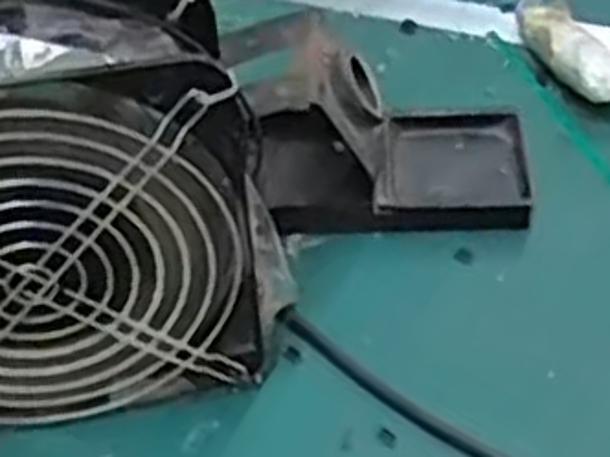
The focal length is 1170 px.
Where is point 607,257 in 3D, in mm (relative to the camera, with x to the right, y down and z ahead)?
(130, 13, 493)

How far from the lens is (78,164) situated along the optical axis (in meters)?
0.369

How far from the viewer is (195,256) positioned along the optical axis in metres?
0.401

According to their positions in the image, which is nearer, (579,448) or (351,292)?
(579,448)

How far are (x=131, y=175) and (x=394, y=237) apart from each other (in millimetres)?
163

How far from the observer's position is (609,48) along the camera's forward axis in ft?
1.927

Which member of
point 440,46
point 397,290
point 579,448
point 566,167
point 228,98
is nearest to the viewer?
point 228,98

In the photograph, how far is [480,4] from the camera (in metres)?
0.646

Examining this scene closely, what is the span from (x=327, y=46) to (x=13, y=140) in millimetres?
174

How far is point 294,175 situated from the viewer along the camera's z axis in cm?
54.0

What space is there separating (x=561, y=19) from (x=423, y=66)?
7.7 cm

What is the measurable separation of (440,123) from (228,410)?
18.9 cm

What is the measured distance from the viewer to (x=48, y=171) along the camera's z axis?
0.370 m

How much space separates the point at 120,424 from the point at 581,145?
0.851 feet

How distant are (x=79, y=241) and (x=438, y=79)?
0.895 ft

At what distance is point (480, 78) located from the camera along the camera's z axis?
602mm

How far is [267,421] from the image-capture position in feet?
1.437

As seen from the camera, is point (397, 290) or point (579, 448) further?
point (397, 290)

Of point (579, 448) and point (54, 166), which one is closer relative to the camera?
point (54, 166)

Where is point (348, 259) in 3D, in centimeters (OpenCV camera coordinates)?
(1.9, 1.3, 49.8)

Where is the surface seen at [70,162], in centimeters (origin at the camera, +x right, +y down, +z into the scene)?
(-7.3, -2.0, 36.8)

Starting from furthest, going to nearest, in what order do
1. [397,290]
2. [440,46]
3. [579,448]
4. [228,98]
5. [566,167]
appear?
1. [440,46]
2. [566,167]
3. [397,290]
4. [579,448]
5. [228,98]

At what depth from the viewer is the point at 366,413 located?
17.01 inches
